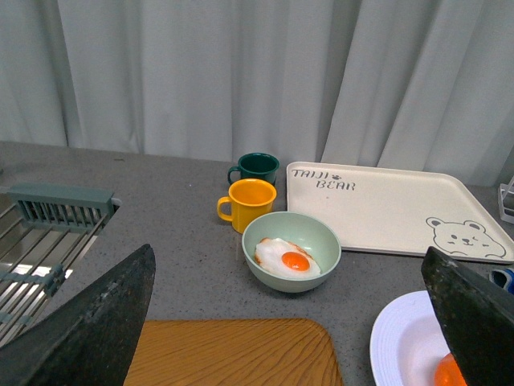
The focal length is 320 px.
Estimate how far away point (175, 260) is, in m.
0.479
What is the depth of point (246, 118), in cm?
69.3
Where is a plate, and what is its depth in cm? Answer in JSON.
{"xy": [407, 345], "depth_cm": 36.5}
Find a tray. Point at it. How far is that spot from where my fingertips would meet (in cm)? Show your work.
Where the fingertips would meet: pixel (288, 256), depth ≈ 10.2 cm
Tray: pixel (382, 211), depth ≈ 61.2 cm
Ahead = object depth − fingertip depth = 61.2 − 10.2 = 51.0 cm
Right of the fingertips ≈ 23.1 cm
Down from the fingertips ≈ 0.7 cm
Distance = √(ahead² + right² + down²) = √(51.0² + 23.1² + 0.7²) = 56.0 cm
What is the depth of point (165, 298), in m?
0.420
